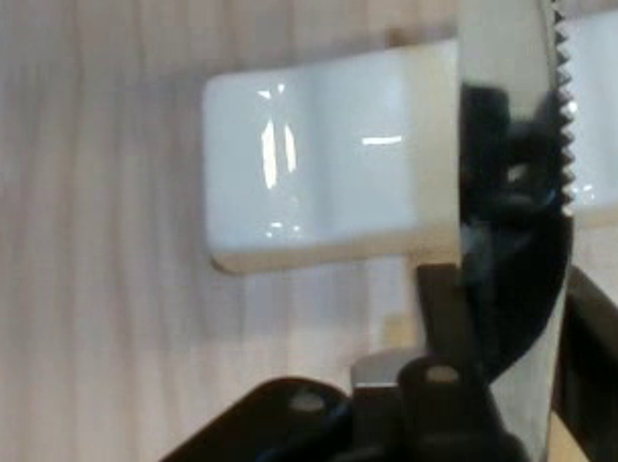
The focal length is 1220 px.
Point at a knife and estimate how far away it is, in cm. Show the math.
Location: (515, 104)
Edge pixels: (460, 99), (570, 99)
Span in the image = 570 - 460 = 110 px
Physical span ~ 1.5 cm
Depth = focal length * physical span / span in the image = 1220 * 1.5 / 110 = 16.6 cm
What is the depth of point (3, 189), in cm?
31.0
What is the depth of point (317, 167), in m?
0.280
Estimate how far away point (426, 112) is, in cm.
28.1
